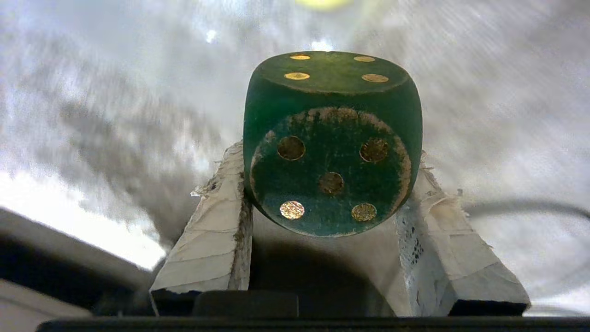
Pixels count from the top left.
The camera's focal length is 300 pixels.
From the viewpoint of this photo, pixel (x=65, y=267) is 35 inches away.
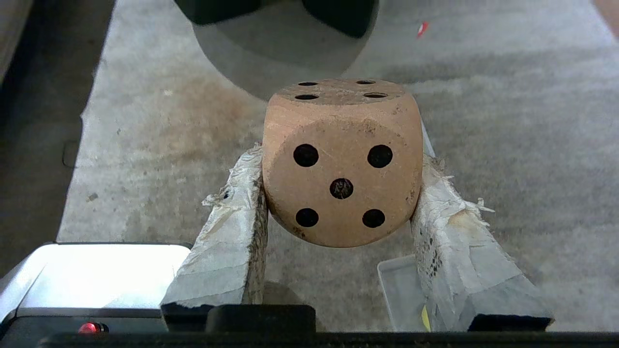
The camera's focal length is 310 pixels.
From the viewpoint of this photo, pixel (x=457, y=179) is 29 inches away.
